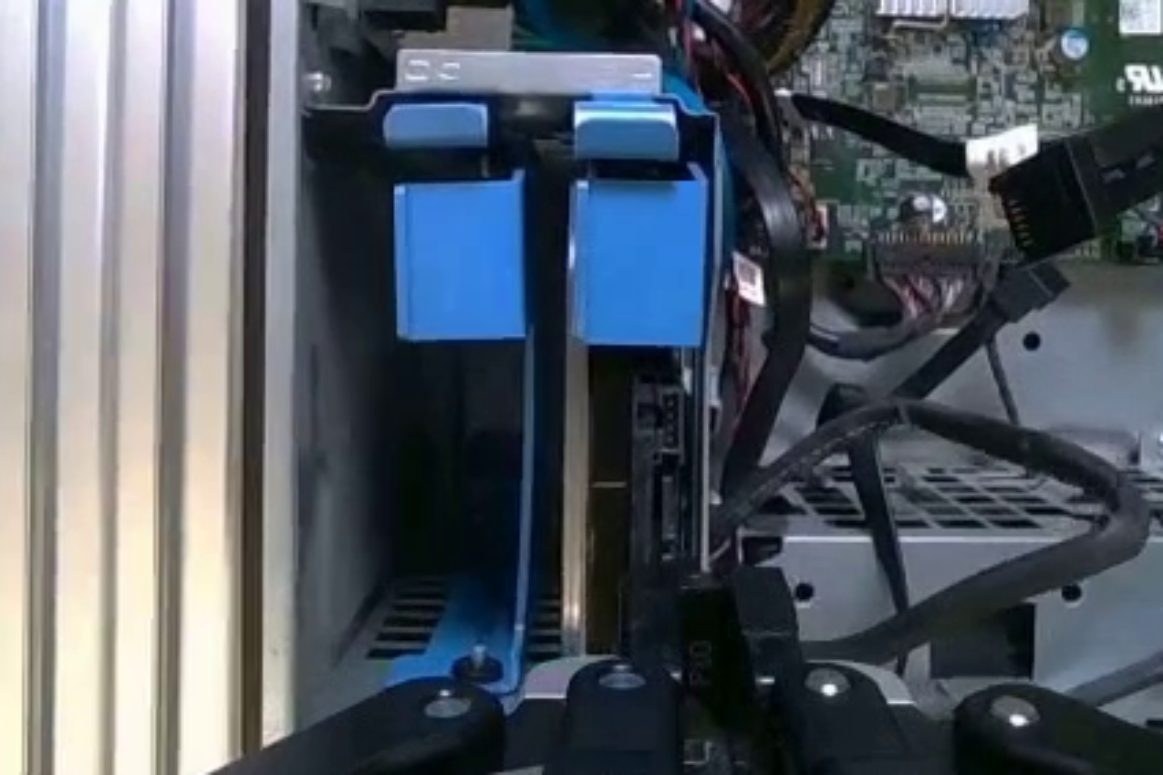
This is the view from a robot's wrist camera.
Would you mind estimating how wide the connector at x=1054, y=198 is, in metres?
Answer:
Close to 0.013 m.
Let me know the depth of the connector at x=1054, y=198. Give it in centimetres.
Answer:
Approximately 14.7 cm.
